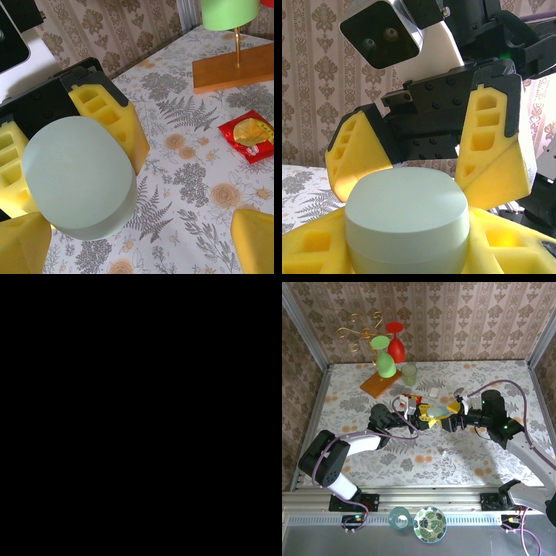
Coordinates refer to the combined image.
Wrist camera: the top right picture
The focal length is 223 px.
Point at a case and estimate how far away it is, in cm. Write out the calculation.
Location: (407, 211)
Endpoints: (345, 220), (468, 220)
Apparent span = 468 − 345 = 123 px
True span ≈ 3.5 cm
Depth = focal length × true span / apparent span = 223 × 3.5 / 123 = 6.3 cm
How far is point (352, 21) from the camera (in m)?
0.130
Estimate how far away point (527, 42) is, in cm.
21.5
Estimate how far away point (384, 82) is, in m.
0.653
